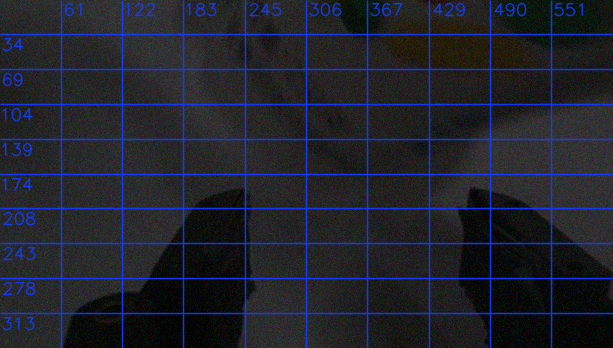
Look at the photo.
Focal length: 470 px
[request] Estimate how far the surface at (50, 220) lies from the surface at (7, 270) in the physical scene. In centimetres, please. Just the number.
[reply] 2.0
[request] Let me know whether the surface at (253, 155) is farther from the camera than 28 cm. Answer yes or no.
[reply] No.
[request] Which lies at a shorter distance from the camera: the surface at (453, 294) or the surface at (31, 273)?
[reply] surface at (453, 294)
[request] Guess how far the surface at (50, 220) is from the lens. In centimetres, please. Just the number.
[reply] 16.0
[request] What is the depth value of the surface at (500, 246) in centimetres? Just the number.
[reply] 7.9
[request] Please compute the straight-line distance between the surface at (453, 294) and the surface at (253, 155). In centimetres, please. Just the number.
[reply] 8.3
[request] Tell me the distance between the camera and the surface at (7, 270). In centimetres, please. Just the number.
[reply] 14.9
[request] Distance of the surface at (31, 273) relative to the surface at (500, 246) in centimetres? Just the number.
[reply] 13.9
